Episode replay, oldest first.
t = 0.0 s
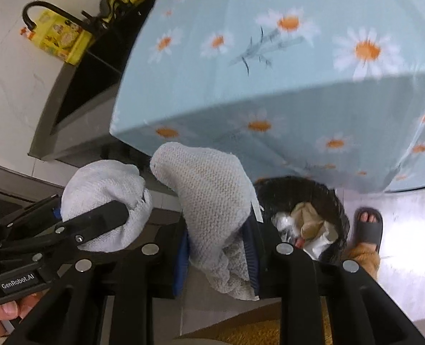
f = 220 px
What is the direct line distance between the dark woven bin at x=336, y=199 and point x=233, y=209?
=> Approximately 0.370 metres
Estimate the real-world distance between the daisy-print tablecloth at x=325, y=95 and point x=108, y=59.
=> Approximately 0.739 metres
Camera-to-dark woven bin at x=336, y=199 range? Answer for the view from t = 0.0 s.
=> Approximately 0.383 metres
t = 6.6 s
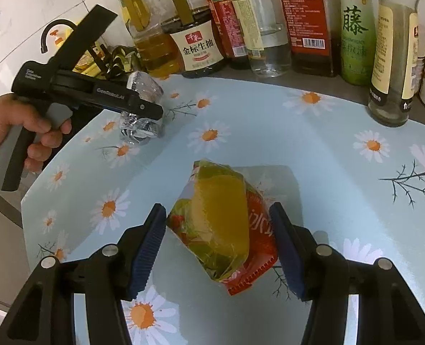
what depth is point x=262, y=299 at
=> Approximately 0.133 metres
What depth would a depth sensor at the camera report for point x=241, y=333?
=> Approximately 0.121 metres
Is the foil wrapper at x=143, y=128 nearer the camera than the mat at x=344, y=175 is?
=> No
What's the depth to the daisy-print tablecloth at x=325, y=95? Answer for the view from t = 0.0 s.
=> Approximately 0.141 metres
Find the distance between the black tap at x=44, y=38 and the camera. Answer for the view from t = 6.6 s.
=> Approximately 0.422 metres
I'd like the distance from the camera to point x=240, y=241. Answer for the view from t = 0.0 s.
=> Approximately 0.105 metres
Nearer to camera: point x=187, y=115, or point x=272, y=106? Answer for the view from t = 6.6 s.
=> Point x=272, y=106
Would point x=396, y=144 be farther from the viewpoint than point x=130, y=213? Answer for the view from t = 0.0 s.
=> Yes
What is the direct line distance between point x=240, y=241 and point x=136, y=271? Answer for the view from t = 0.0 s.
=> Approximately 0.054 metres
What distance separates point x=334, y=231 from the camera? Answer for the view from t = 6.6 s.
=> Approximately 0.144 metres
